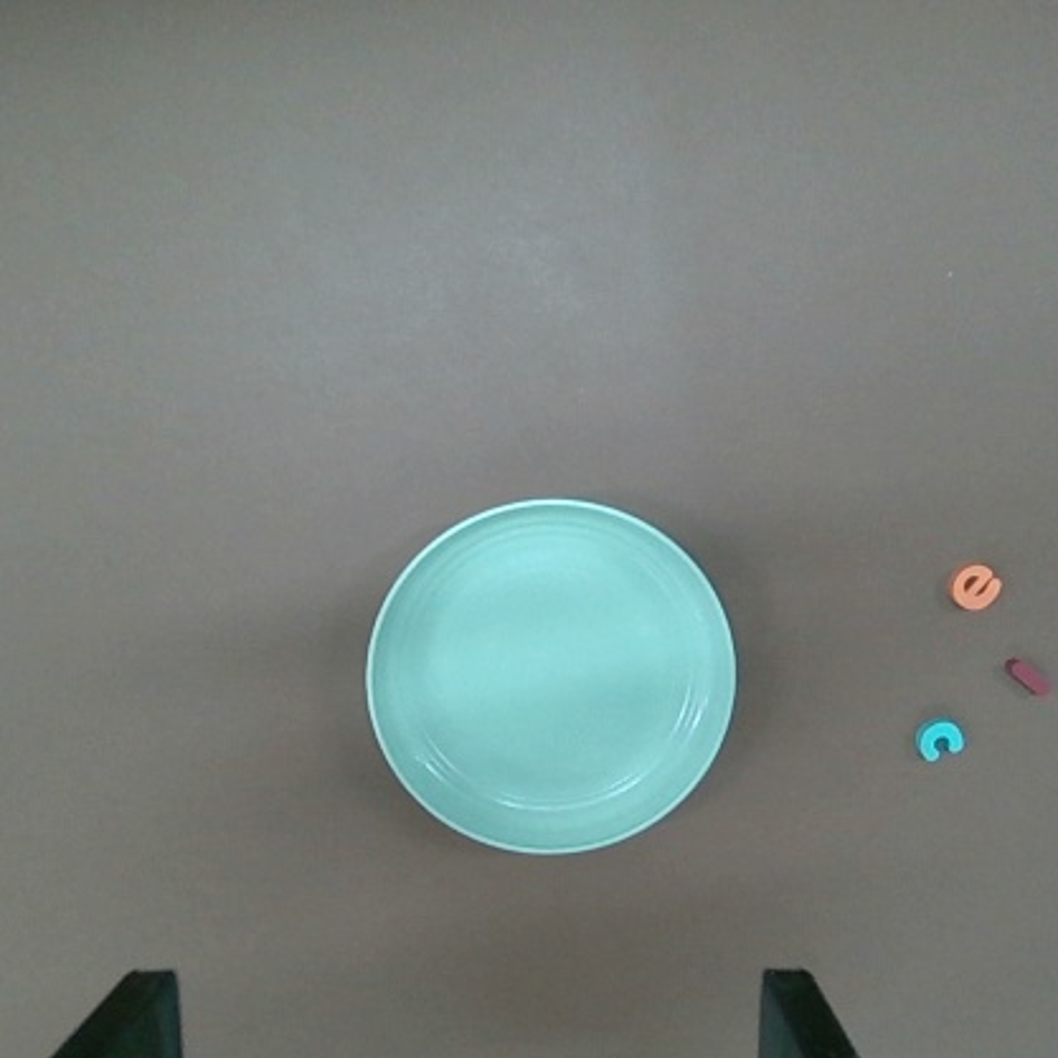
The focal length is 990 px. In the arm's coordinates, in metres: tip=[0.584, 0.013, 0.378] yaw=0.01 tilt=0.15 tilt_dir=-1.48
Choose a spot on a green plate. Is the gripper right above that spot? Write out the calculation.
Green plate: pixel (554, 658)
Spot straight below the gripper: (506, 566)
Offset right in the picture: about 0.025 m
Offset up in the picture: about -0.052 m
Picture right, in the arm's axes = (cos(yaw), sin(yaw)) = (cos(0.01), sin(0.01)) = (1.000, 0.010)
Picture up, in the arm's axes = (-sin(yaw), cos(yaw)) = (-0.010, 1.000)
Move = offset right * picture right + offset up * picture up = 0.025 * (1.000, 0.010) + (-0.052) * (-0.010, 1.000) = (0.026, -0.052) m
New position = tip + move = (0.584, 0.013) + (0.026, -0.052) = (0.610, -0.039) m
Distance to move = sqrt(0.026^2 + (-0.052)^2) = 0.058 m
Lined up (within 0.02 m)? 0.058 >= 0.02, so no
